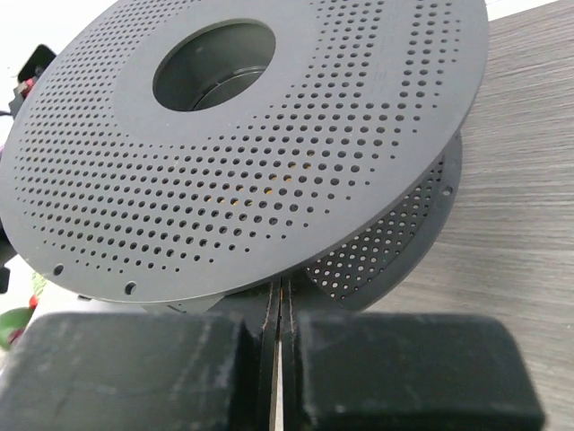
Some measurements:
Prompt: What is the depth value of the point at (177, 208) (inches)? Roughly is fine.
Response: around 4 inches

Prompt: Report the depth value at the point at (370, 144). Use inches. Roughly is fine.
Response: around 4 inches

Prompt: For this image, determine the depth of the point at (476, 205). Use inches. Roughly is fine.
Response: around 10 inches

Prompt: How much distance separates the camera from the point at (490, 146) (inches)? Roughly is fine.
Response: around 10 inches

Prompt: Please tell me the depth of the point at (189, 148) as seen from the camera. Use inches. Roughly is fine.
Response: around 5 inches

